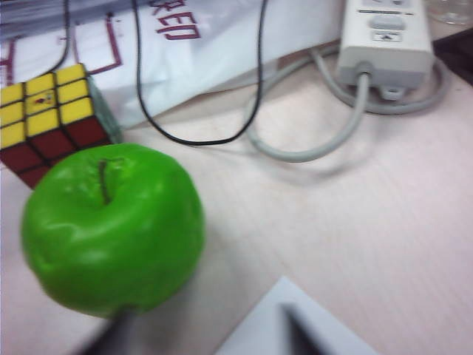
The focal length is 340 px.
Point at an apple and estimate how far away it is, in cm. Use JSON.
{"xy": [113, 229], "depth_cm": 12.9}
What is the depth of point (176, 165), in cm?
15.7
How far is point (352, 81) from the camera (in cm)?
23.9
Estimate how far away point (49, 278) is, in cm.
12.8
